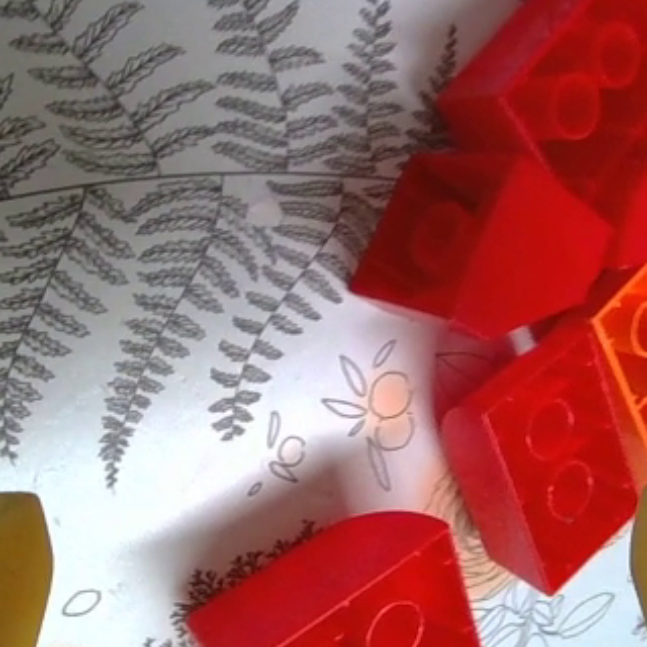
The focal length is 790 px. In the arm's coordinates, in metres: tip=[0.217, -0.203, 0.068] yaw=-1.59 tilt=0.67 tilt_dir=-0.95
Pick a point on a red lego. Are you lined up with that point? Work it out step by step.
Red lego: at (330, 629)
Going straight down, the gripper lands at: (173, 411)
Gap right in the picture: about 0.020 m
Gap up in the picture: about -0.038 m
Picture right, in the arm's axes = (cos(yaw), sin(yaw)) = (cos(-1.59), sin(-1.59)) = (-0.019, -1.000)
Picture up, in the arm's axes = (-sin(yaw), cos(yaw)) = (1.000, -0.019)
Move = gap right * picture right + gap up * picture up = 0.020 * (-0.019, -1.000) + (-0.038) * (1.000, -0.019) = (-0.038, -0.019) m
New position = tip + move = (0.217, -0.203) + (-0.038, -0.019) = (0.179, -0.222) m
Length of the move = sqrt((-0.038)^2 + (-0.019)^2) = 0.042 m
Lined up (within 0.02 m)? 0.042 >= 0.02, so no
